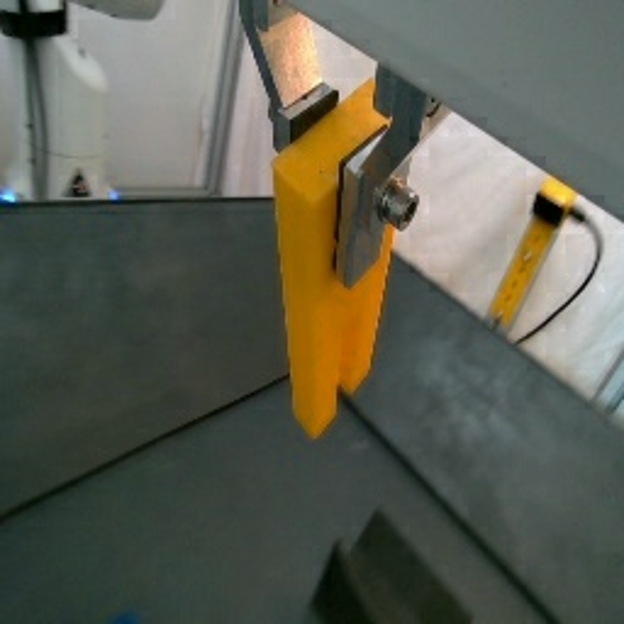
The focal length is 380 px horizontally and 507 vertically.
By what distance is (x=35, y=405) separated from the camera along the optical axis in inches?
13.97

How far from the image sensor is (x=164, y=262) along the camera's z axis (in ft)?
1.525

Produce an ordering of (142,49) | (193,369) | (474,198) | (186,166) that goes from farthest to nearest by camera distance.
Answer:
1. (186,166)
2. (142,49)
3. (474,198)
4. (193,369)

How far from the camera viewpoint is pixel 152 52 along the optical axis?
0.873m

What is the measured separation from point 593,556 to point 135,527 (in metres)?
0.516

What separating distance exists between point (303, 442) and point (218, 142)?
0.717 metres

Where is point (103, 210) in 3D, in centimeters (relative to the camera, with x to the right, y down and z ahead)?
(-22.4, -8.6, 42.2)

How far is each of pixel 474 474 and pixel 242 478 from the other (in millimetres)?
308

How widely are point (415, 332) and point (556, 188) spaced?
0.796ft

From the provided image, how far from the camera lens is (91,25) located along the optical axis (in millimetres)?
767

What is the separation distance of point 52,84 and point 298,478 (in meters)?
0.487

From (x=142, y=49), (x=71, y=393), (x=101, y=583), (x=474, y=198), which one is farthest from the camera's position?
(x=142, y=49)

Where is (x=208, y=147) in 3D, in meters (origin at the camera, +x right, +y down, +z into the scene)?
(-0.262, -0.342, 1.038)

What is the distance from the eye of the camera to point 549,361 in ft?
2.017

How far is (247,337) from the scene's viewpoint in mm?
541

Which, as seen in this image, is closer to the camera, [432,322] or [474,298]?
[432,322]

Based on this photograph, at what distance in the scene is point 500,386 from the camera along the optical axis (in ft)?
1.777

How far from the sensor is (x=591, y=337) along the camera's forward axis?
574 millimetres

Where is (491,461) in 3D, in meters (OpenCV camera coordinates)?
(0.251, 0.149, 0.510)

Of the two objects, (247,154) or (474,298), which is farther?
(247,154)

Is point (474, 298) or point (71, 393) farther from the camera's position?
point (474, 298)

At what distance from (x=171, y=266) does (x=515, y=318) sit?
1.765 feet

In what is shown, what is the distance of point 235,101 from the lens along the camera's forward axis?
976 mm
